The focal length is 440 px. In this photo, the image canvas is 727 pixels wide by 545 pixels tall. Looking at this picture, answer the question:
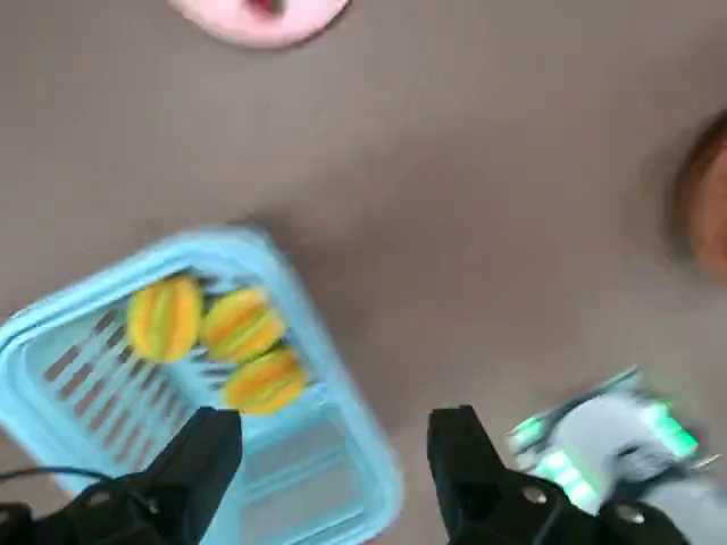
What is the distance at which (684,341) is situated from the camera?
1.984 feet

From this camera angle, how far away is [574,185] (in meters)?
0.50

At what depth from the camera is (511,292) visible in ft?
1.77

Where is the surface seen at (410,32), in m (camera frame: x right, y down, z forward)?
(0.042, -0.238, 0.423)

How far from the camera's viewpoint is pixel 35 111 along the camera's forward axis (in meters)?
0.41

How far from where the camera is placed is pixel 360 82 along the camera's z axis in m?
0.43

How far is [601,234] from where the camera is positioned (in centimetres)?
52.9

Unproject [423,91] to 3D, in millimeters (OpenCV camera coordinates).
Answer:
(57, -189, 444)

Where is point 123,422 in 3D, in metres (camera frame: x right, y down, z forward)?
(-0.225, 0.135, 0.403)

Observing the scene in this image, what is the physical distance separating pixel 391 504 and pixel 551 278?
12.80 inches

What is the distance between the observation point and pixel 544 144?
481 millimetres

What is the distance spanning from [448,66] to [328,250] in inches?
8.90

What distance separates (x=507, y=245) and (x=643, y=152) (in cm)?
18.6

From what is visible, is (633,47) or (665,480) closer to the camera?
(633,47)

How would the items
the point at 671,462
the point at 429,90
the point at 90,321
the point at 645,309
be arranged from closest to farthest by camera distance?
the point at 90,321 < the point at 429,90 < the point at 671,462 < the point at 645,309

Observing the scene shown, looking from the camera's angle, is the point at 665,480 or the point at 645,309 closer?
the point at 665,480

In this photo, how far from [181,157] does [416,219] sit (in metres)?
0.25

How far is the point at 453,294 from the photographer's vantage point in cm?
53.2

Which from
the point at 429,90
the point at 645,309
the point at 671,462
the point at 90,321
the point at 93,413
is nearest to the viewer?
the point at 93,413

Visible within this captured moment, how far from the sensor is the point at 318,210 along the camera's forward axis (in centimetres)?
47.3

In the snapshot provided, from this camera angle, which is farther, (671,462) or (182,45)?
(671,462)

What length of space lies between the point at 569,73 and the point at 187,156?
1.319 feet

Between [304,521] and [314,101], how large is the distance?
1.375 feet
